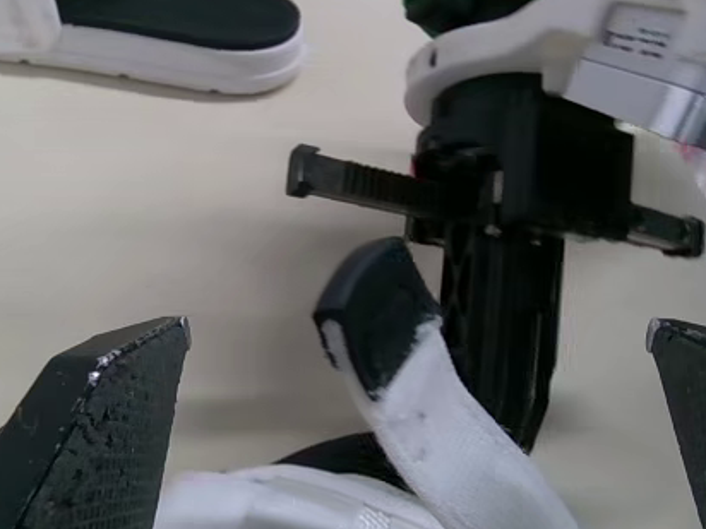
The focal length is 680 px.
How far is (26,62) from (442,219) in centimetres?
24.1

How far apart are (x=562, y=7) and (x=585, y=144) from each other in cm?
3.4

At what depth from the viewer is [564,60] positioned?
154mm

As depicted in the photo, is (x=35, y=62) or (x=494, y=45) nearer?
(x=494, y=45)

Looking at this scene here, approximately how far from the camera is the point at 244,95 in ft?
1.118

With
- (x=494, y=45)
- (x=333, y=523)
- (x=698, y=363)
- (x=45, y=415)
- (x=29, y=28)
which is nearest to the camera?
(x=45, y=415)

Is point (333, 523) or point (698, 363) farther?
point (333, 523)

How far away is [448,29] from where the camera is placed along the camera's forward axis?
0.629 ft

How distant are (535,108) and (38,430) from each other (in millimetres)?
136

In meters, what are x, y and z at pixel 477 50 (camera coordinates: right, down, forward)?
(0.031, -0.054, 0.172)

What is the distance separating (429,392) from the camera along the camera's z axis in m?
0.107

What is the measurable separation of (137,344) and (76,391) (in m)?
0.016

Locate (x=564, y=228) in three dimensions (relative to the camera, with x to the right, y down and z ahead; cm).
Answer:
(5.2, -0.9, 16.6)

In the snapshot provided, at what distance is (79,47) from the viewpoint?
31.9 cm

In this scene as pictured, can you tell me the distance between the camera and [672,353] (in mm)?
97

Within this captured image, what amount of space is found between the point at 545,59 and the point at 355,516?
112mm

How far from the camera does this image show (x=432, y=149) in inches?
7.28

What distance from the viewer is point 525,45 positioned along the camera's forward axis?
160 millimetres

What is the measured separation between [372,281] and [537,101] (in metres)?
0.085

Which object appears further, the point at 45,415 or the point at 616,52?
the point at 616,52

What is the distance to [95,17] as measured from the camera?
31.6cm

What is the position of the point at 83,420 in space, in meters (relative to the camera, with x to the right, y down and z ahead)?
(-0.027, 0.016, 0.067)

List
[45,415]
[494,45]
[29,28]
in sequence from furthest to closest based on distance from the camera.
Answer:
[29,28]
[494,45]
[45,415]
